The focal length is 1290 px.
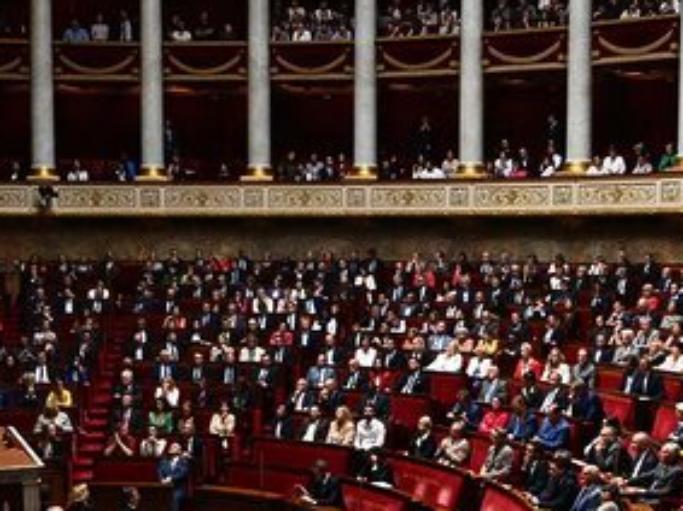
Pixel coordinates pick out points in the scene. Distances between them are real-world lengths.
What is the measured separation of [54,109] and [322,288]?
443 inches

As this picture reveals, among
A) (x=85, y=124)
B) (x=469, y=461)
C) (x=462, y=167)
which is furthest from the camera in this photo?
(x=85, y=124)

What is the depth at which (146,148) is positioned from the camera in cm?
3198

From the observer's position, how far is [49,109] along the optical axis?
31.9 meters

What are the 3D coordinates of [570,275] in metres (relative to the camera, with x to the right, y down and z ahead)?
(4.33, 0.39, 24.29)

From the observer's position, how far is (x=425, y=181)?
29.9 meters

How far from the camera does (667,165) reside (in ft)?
87.3

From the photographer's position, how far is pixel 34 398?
20048 millimetres

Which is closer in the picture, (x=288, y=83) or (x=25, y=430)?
(x=25, y=430)

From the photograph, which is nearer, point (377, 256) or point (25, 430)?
point (25, 430)

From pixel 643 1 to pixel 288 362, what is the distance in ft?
42.8

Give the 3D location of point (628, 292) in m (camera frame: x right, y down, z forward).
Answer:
(5.06, 0.66, 22.59)

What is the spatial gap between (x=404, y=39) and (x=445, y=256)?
18.2ft

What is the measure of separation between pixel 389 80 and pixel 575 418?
1675 centimetres

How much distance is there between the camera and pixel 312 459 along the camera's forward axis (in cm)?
1863

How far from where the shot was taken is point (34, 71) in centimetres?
3189

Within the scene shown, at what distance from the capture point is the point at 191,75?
107 feet

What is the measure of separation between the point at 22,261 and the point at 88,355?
9347mm

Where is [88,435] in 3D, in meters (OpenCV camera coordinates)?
(-4.04, 2.87, 20.62)

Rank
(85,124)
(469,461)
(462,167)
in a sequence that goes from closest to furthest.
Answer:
(469,461)
(462,167)
(85,124)

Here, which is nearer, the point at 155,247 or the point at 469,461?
the point at 469,461

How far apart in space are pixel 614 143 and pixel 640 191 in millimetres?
6156

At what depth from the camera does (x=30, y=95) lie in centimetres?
3423
